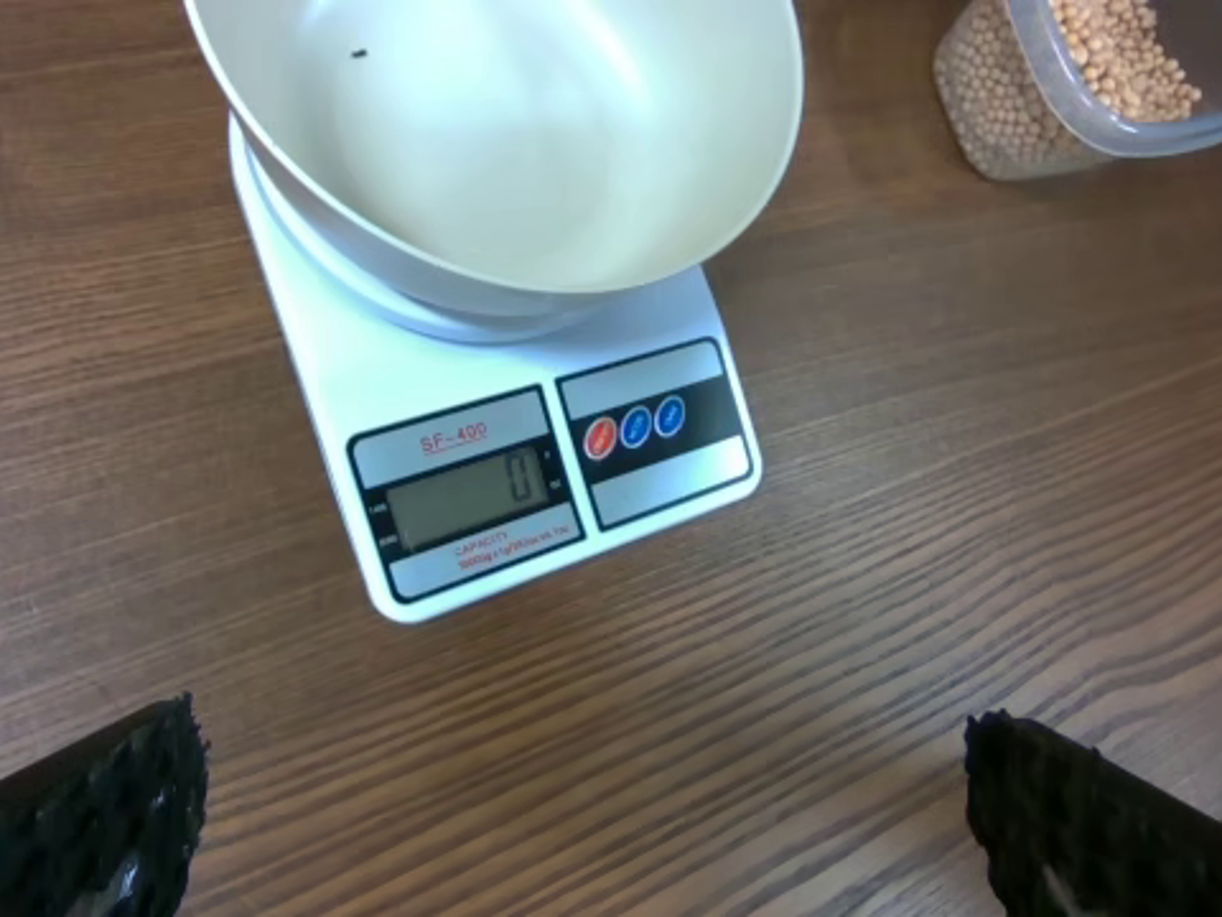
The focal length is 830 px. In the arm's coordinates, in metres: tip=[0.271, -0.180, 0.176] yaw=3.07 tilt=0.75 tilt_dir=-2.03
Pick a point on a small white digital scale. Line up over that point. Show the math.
Small white digital scale: at (520, 454)
Where the gripper would land: (407, 684)
Gap right in the picture ≈ 0.030 m
Gap up in the picture ≈ 0.074 m
Picture right, in the arm's axes = (cos(yaw), sin(yaw)) = (cos(3.07), sin(3.07)) = (-0.997, 0.072)
Picture up, in the arm's axes = (-sin(yaw), cos(yaw)) = (-0.072, -0.997)
Move = gap right × picture right + gap up × picture up = 0.030 × (-0.997, 0.072) + 0.074 × (-0.072, -0.997) = (-0.035, -0.072) m
Target = tip + move = (0.271, -0.180) + (-0.035, -0.072) = (0.236, -0.252) m
Length of the move = √((-0.035)² + (-0.072)²) = 0.080 m
Lined up to begin with (within 0.02 m)? 0.080 ≥ 0.02, so no
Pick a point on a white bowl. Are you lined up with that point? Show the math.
White bowl: at (528, 149)
Where the gripper would land: (407, 684)
Gap right in the picture ≈ 0.024 m
Gap up in the picture ≈ 0.175 m
Picture right, in the arm's axes = (cos(yaw), sin(yaw)) = (cos(3.07), sin(3.07)) = (-0.997, 0.072)
Picture up, in the arm's axes = (-sin(yaw), cos(yaw)) = (-0.072, -0.997)
Move = gap right × picture right + gap up × picture up = 0.024 × (-0.997, 0.072) + 0.175 × (-0.072, -0.997) = (-0.037, -0.173) m
Target = tip + move = (0.271, -0.180) + (-0.037, -0.173) = (0.234, -0.353) m
Length of the move = √((-0.037)² + (-0.173)²) = 0.177 m
Lined up (within 0.02 m)? 0.177 ≥ 0.02, so no
